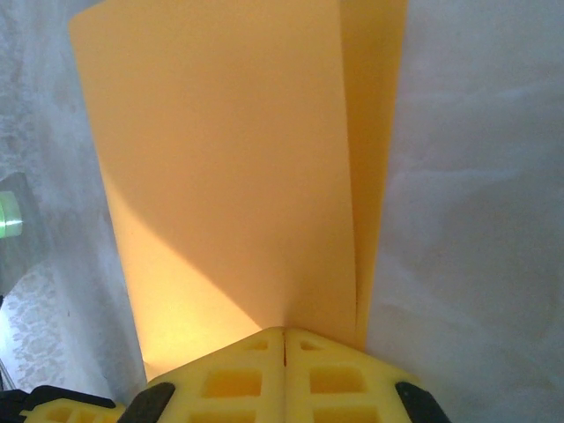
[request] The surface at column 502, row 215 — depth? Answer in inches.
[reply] 2.2 inches
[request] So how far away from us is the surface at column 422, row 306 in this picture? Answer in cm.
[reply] 6.8 centimeters
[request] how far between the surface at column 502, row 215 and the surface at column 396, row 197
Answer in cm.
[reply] 1.9 centimeters
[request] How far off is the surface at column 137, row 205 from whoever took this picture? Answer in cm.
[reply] 13.9 centimeters
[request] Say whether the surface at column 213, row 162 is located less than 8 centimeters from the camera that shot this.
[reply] no
